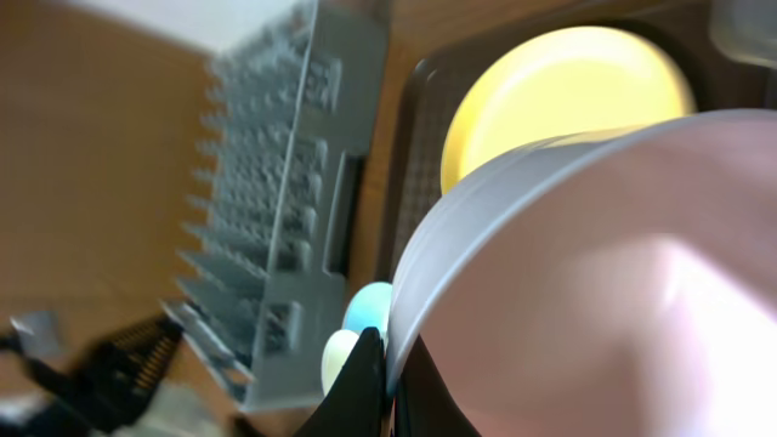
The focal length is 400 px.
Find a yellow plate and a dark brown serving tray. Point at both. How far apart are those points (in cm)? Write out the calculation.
Yellow plate: pixel (586, 79), depth ≈ 28.3 cm
Dark brown serving tray: pixel (730, 84), depth ≈ 22.4 cm
Difference in the image plane ≈ 5.7 cm
Depth difference = 28.3 - 22.4 = 5.9 cm
Straight-line distance = √(difference in the image plane² + depth difference²) = √(5.7² + 5.9²) = 8.2 cm
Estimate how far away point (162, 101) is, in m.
0.860
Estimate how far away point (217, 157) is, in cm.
85.6
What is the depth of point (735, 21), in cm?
22.6
